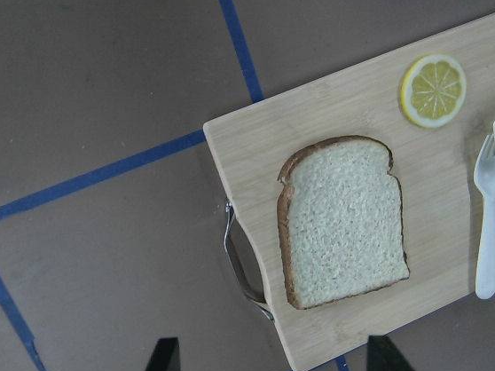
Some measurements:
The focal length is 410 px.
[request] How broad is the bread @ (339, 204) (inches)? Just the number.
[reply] 4.1
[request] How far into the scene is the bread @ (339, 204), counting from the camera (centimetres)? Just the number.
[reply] 33.1
